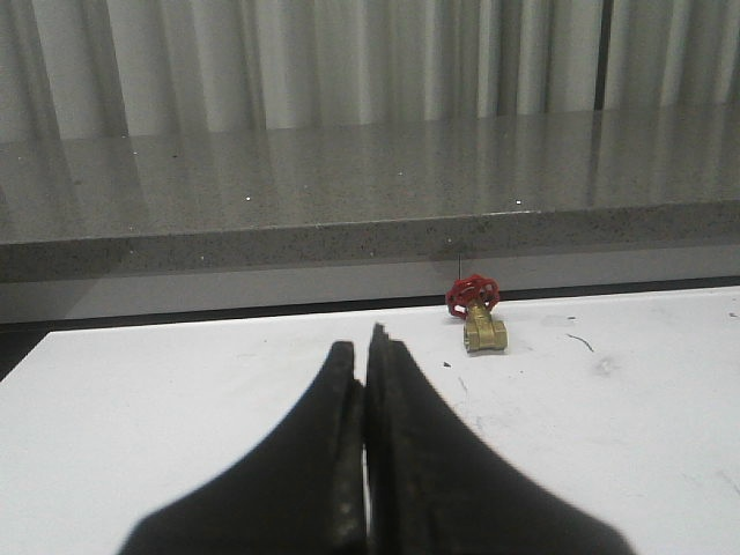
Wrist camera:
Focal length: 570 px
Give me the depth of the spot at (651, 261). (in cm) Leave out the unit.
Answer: 57.6
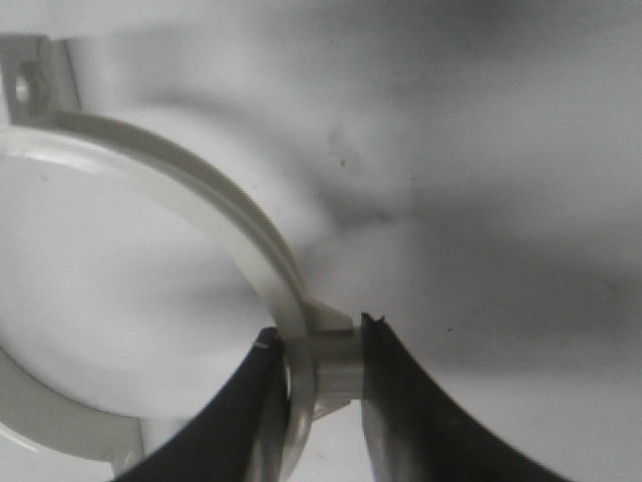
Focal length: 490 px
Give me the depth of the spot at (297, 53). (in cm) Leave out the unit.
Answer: 13.7
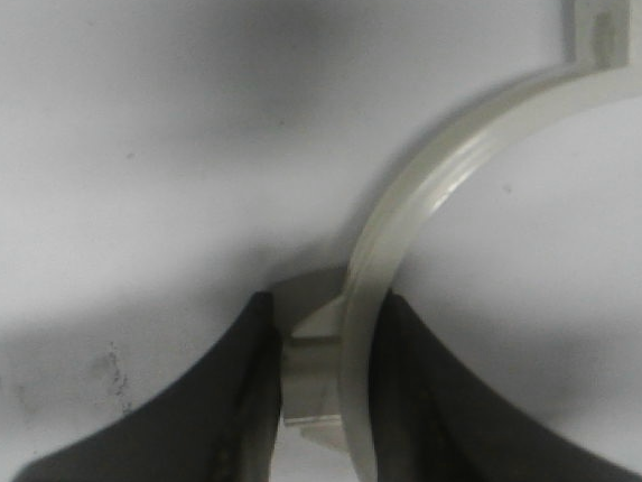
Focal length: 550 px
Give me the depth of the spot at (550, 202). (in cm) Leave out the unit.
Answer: 12.5
